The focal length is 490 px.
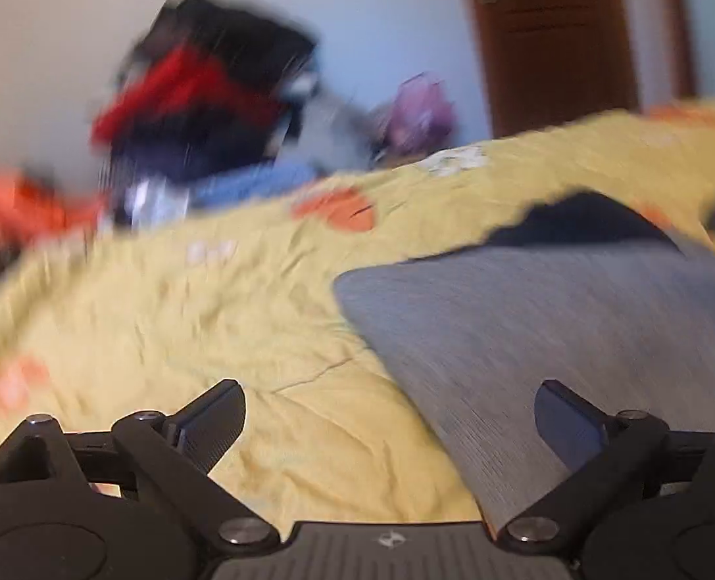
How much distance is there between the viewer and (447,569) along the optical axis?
0.05 m

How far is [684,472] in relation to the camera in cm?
7.7

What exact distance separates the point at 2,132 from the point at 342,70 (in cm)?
195.1

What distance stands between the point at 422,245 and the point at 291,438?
24.9 cm

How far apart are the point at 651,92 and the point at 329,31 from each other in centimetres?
174.9

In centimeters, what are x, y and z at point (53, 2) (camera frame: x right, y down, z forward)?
(-161.8, -146.0, 186.8)

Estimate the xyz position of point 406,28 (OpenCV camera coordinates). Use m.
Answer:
(0.222, -1.245, 2.102)

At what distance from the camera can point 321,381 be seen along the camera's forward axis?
1.013 ft

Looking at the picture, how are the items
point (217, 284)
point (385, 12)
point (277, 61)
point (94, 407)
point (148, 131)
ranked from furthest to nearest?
point (385, 12), point (277, 61), point (148, 131), point (217, 284), point (94, 407)

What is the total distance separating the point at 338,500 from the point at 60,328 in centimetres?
39.5

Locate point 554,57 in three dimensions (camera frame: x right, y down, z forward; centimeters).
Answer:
(99.1, -117.9, 215.2)

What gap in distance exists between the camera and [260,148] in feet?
5.50

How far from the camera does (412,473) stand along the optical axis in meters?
0.23

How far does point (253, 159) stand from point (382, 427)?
4.991 ft

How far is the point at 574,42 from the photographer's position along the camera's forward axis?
6.953 feet

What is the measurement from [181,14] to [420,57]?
3.752 feet

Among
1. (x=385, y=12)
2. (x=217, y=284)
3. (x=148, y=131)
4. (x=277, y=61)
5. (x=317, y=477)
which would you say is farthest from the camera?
(x=385, y=12)

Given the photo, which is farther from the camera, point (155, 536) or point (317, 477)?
point (317, 477)

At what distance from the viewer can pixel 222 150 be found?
153.9 centimetres

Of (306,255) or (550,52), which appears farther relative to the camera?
(550,52)

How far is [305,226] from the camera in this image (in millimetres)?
538

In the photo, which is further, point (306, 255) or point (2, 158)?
point (2, 158)

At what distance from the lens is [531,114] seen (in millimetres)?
2265
